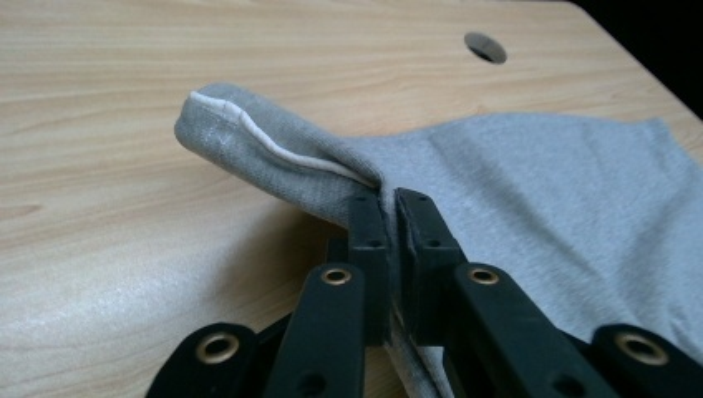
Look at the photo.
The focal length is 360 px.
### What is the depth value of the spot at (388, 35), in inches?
Maybe 13.0 inches.

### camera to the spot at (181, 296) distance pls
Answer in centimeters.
I'd estimate 16.7 centimeters.

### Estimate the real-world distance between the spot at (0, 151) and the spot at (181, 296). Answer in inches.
I get 4.6 inches.

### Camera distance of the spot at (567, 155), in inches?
Its depth is about 11.9 inches.

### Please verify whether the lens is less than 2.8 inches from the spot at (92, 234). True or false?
false

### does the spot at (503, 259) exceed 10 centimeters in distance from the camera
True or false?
true

